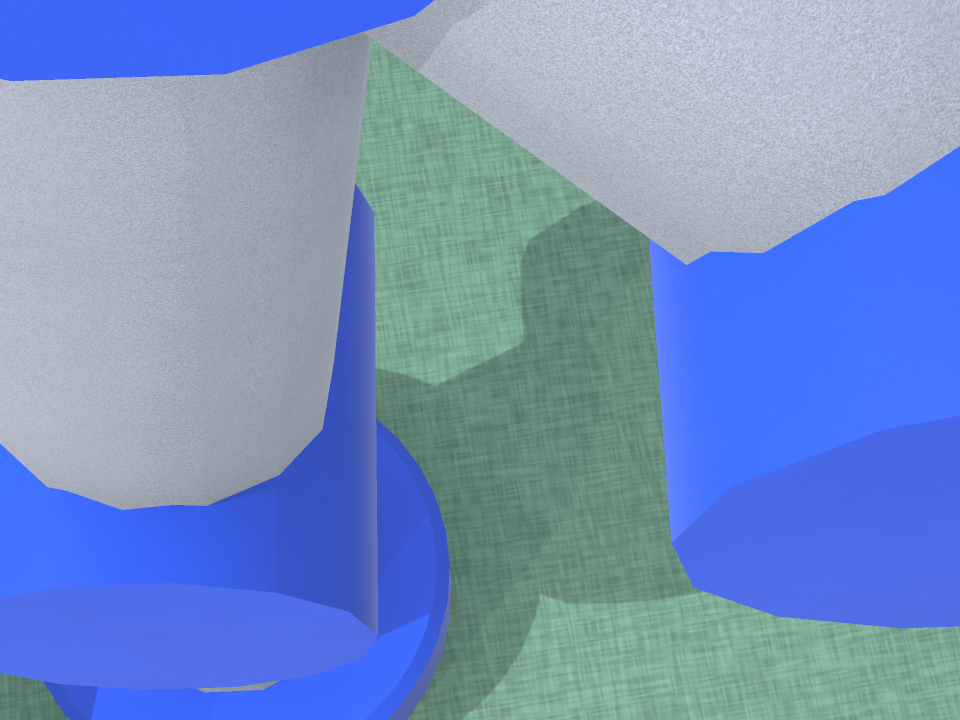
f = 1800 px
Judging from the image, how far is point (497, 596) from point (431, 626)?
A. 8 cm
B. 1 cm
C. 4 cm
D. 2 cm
C.
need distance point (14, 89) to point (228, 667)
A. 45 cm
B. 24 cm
B.
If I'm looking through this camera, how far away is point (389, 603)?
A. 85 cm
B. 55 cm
B.
